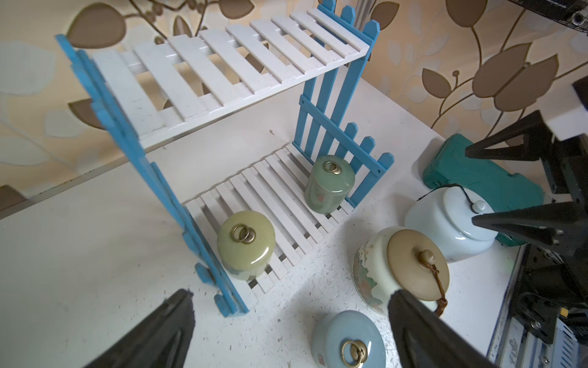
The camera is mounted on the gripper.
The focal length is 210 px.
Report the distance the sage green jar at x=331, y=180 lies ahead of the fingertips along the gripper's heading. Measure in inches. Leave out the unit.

10

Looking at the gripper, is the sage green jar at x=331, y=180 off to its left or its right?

right

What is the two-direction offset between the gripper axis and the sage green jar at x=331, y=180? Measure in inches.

3 to the right; 3 down

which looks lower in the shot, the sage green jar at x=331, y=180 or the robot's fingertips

the robot's fingertips

